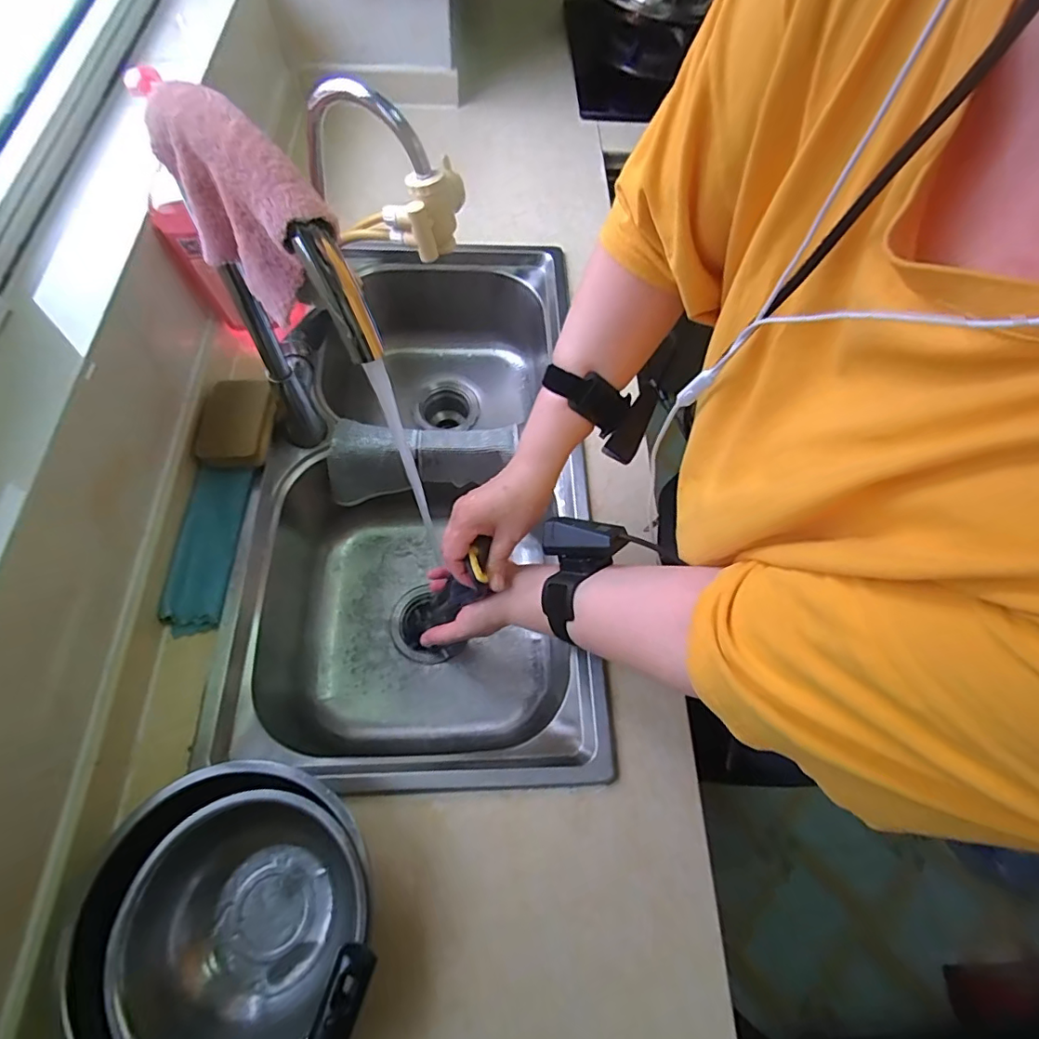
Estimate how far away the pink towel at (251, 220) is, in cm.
33.0
